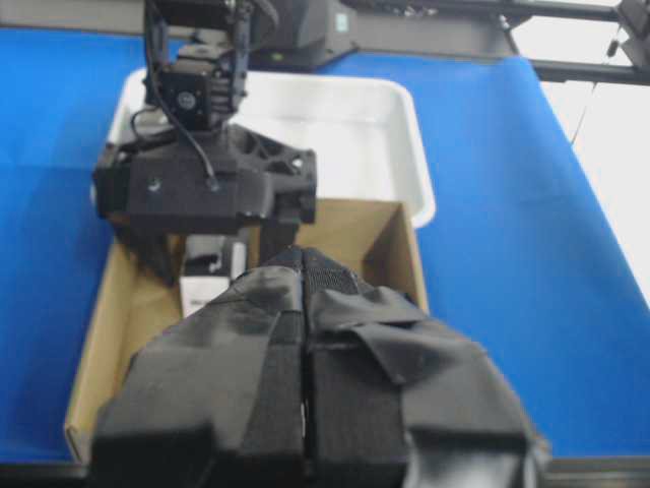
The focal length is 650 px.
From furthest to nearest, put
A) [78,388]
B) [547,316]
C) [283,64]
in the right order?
[283,64]
[547,316]
[78,388]

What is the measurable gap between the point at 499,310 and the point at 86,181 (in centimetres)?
38.3

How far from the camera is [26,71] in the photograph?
2.319ft

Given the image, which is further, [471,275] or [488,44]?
[488,44]

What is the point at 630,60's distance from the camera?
86.4cm

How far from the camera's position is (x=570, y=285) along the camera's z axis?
1.826 feet

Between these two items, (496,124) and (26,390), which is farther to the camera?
(496,124)

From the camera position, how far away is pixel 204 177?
1.239 ft

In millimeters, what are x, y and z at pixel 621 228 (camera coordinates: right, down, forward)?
(323, -12, 675)

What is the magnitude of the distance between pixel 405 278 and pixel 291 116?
0.272 metres

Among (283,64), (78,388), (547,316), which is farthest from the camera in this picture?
(283,64)

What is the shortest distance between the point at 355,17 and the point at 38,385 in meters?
0.614

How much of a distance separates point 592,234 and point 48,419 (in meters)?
0.488

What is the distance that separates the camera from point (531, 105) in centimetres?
74.5

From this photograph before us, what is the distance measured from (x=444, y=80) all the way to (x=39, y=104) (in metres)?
0.454

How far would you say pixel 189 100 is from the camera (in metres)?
0.391

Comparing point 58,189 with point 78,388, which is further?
point 58,189

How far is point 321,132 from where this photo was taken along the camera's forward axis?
2.219 feet

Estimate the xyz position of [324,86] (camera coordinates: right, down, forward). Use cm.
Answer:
(1.2, -16.0, 67.7)

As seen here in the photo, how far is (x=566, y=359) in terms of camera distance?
502 mm

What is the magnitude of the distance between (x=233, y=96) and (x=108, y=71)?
0.378 metres

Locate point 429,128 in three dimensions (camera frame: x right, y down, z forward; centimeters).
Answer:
(12.5, -12.0, 69.8)

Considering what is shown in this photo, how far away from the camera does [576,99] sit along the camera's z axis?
0.823m
